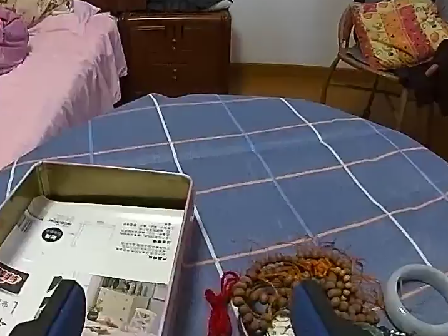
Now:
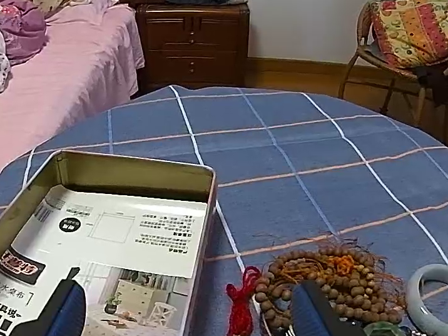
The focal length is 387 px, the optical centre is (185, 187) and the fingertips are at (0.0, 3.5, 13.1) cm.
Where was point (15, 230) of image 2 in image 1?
[0, 240]
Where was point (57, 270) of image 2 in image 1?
[41, 279]
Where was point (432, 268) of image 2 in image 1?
[410, 268]
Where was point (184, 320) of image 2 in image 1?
[163, 325]
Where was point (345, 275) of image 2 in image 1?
[322, 278]
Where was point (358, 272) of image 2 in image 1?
[335, 274]
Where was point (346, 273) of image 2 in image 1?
[323, 275]
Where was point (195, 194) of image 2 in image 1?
[173, 202]
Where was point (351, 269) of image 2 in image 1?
[328, 271]
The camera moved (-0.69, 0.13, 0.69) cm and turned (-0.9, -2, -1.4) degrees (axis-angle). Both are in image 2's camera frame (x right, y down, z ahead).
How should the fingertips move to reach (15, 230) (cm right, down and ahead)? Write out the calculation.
In image 1: (0, 240)
Lens distortion: too large to triangulate
Depth ≈ 28.6 cm
Right of the camera ≈ -13.5 cm
Down from the camera ≈ 3.5 cm
Offset = (right, down, depth) − fingertips = (-13.5, 3.5, 28.6) − (0.0, 3.5, 13.1) = (-13.5, 0.0, 15.5) cm
Between the fingers? no
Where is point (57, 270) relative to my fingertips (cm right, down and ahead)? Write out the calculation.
In image 1: (41, 279)
Lens distortion: too large to triangulate
Depth ≈ 28.1 cm
Right of the camera ≈ -9.8 cm
Down from the camera ≈ 6.4 cm
Offset = (right, down, depth) − fingertips = (-9.8, 6.4, 28.1) − (0.0, 3.5, 13.1) = (-9.8, 2.9, 15.0) cm
Between the fingers? no
